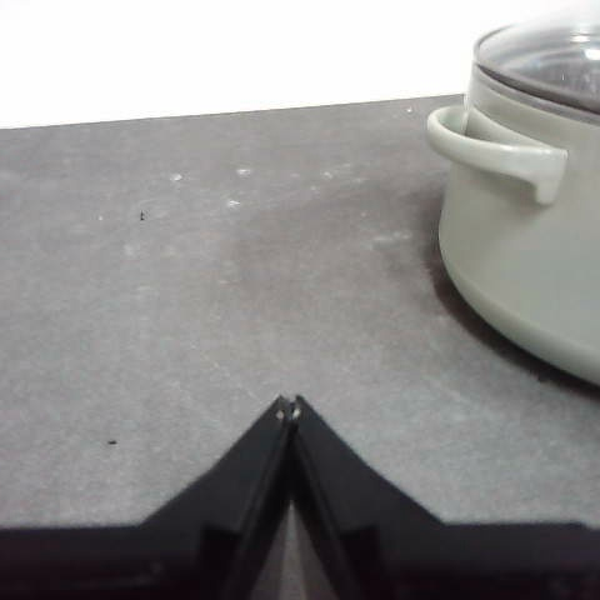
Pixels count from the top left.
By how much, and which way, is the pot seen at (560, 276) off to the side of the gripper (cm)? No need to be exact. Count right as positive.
+12

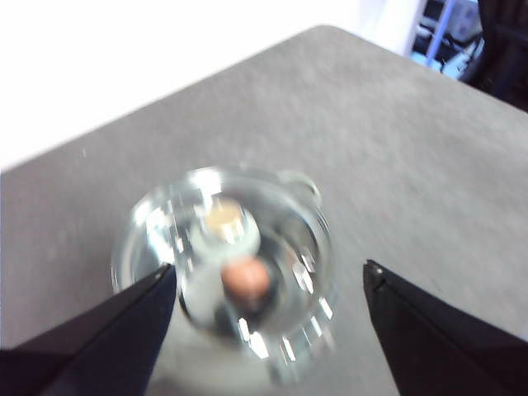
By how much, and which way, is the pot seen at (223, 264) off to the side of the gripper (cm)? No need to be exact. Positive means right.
-5

